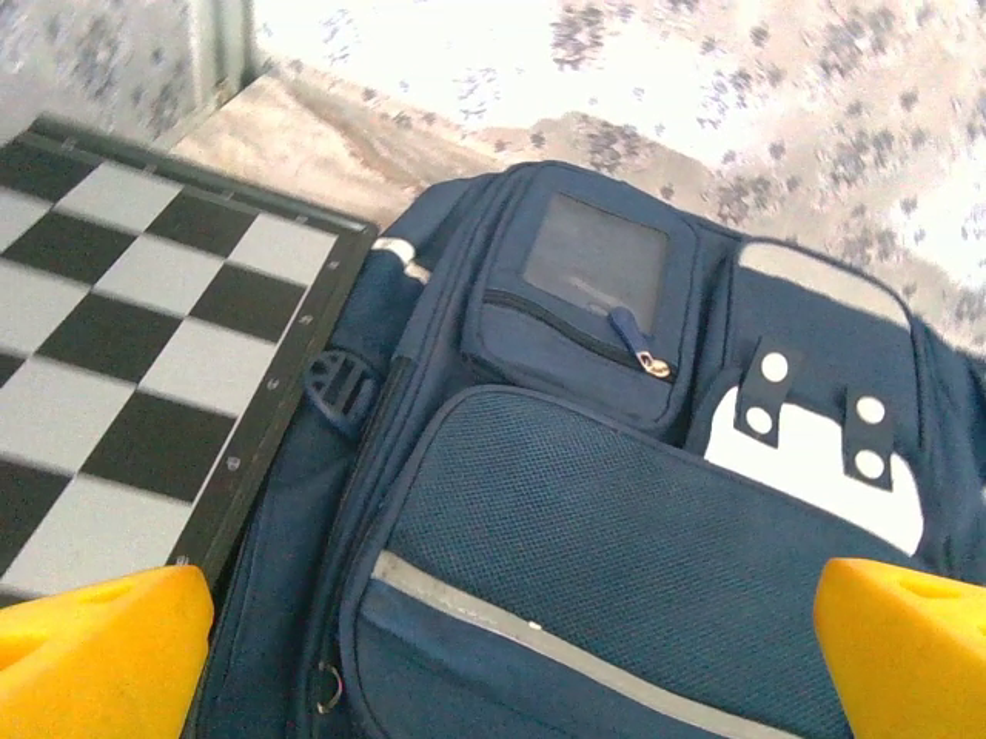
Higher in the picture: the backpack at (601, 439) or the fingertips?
In the picture, the backpack at (601, 439) appears higher than the fingertips.
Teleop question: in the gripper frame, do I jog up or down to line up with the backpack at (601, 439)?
Shift down.
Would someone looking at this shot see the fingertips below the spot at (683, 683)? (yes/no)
No.
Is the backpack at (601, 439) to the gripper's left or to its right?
From what I can see, right.
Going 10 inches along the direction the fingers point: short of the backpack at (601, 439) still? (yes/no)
no
